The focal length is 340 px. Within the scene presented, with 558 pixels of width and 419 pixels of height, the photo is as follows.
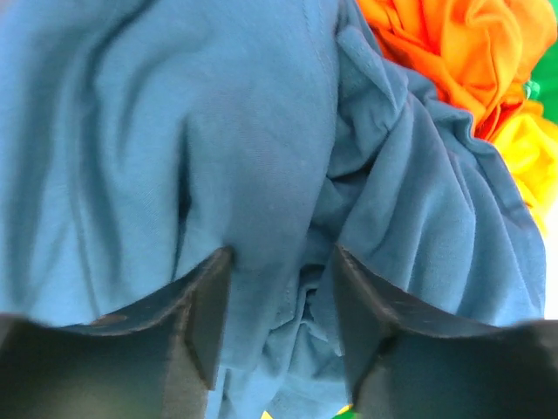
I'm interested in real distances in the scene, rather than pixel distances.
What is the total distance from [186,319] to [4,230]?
86 millimetres

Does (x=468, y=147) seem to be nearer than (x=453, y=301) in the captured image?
No

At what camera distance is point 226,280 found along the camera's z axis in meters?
0.132

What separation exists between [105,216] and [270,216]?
6.5 centimetres

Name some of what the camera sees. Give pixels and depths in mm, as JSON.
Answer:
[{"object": "yellow shirt", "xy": [533, 157], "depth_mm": 178}]

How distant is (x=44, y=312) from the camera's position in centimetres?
13.7

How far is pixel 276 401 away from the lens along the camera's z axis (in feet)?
0.671

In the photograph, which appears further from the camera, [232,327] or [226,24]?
[232,327]

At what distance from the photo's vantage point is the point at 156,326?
0.216ft

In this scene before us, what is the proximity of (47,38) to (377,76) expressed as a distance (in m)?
0.117

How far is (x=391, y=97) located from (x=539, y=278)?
0.105 metres

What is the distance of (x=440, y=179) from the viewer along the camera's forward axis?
0.451 ft

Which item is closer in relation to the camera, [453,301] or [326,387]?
[453,301]

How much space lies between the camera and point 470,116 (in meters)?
0.169

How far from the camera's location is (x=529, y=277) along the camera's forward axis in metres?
0.150

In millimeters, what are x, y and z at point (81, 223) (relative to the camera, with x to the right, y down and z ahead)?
(-77, 5, 129)

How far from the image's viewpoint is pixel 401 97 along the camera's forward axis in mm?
140

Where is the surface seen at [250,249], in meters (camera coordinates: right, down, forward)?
(-0.013, 0.015, 0.137)
